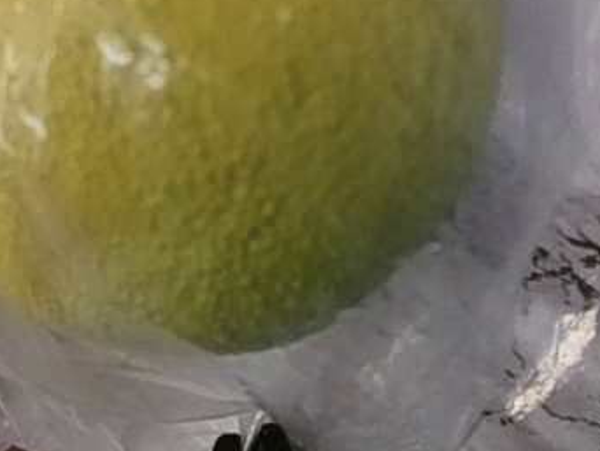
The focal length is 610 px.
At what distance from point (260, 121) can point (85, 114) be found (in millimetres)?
19

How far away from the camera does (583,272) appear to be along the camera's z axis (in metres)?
0.075

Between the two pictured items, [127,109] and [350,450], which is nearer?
[127,109]

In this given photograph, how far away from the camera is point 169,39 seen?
59mm

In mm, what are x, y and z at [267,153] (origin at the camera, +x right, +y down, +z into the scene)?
(-3, -7, 62)

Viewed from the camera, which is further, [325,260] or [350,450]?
[350,450]

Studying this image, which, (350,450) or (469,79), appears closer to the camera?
(469,79)

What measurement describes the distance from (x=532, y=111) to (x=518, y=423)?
43 millimetres

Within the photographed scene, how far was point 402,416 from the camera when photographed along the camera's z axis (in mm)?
88

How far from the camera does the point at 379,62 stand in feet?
0.207

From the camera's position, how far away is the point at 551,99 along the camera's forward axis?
0.256 ft

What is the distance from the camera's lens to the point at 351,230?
68 mm

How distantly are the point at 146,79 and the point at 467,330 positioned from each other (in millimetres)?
56

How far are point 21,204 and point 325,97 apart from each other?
1.45 inches

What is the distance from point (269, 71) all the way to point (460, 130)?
2.5 centimetres

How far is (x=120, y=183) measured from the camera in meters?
0.064

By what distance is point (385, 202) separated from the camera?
6.8 cm

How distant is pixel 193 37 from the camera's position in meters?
0.059

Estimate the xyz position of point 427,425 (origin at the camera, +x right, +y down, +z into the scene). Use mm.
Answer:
(19, 30, 86)

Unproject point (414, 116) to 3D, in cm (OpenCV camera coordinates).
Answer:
(1.3, -1.2, 6.6)
